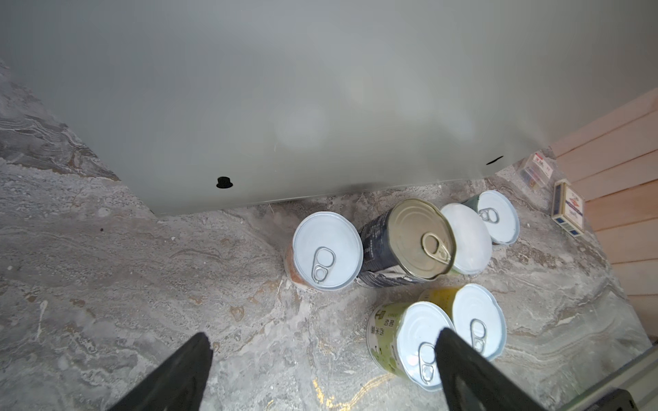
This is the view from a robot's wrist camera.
(1) How far sideways must you move the gripper to be aligned with the orange-labelled can seen at (326,249), in millimeters? Answer in a sentence.
Solution: Lining my fingers up with the orange-labelled can seen at (326,249) takes a sideways move of 6mm right.
(2) How far sideways must you move the gripper to be aligned with the navy can seen at (410,238), in millimeters? Answer in a sentence.
Solution: Lining my fingers up with the navy can seen at (410,238) takes a sideways move of 82mm right.
(3) How far forward of the tool tip is the orange-labelled can seen at (326,249), along the tool axis, in millimeters? Answer in a sentence.
Solution: The fingertips would come level with the orange-labelled can seen at (326,249) after a forward move of 130mm.
